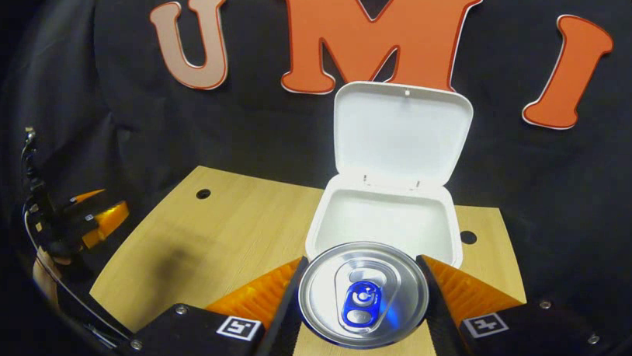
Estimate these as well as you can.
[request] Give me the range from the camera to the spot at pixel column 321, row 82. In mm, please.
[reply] 436
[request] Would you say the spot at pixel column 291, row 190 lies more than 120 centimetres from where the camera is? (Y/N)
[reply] N.
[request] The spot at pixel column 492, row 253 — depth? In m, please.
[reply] 0.507
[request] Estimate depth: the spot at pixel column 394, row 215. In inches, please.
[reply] 18.4
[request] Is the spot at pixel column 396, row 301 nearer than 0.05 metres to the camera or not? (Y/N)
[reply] N.
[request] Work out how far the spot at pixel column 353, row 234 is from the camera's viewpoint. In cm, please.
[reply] 50.2
